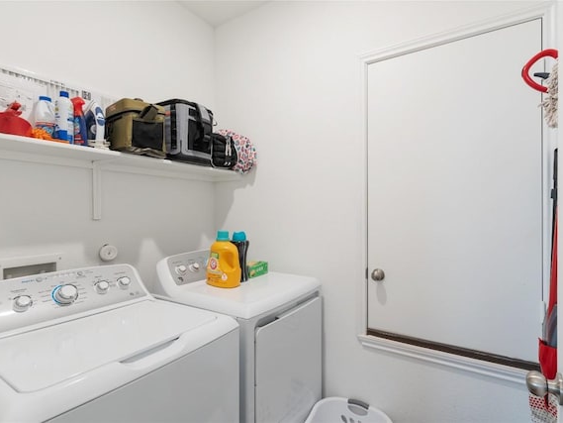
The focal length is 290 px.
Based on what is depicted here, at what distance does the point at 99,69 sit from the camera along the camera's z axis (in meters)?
1.59

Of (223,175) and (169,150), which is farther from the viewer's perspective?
(223,175)

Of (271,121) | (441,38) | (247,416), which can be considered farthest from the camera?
(271,121)

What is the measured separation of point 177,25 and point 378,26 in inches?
52.1

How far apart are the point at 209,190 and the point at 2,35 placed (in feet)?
4.24

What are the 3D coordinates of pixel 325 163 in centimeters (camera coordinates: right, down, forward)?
(27, -29, 175)

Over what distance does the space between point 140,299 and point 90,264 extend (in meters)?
0.40

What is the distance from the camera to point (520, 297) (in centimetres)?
123

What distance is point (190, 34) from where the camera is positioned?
2077 millimetres

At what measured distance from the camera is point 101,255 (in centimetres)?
157

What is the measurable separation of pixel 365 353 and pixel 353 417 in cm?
36

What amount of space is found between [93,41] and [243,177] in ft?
3.63

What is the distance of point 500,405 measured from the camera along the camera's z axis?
50.5 inches

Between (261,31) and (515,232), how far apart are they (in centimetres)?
193

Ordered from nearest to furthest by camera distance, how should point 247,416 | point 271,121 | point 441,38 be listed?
point 247,416
point 441,38
point 271,121

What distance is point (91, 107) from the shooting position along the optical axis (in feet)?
4.50

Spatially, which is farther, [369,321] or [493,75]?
[369,321]

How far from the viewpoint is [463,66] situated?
135cm

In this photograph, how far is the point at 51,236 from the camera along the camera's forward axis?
1.42 metres

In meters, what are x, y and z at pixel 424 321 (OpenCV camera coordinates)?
(0.73, 0.56, 1.46)

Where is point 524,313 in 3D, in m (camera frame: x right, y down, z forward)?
(1.05, 0.44, 1.22)

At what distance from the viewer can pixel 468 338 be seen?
134 cm

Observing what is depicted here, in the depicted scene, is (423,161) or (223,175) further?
(223,175)
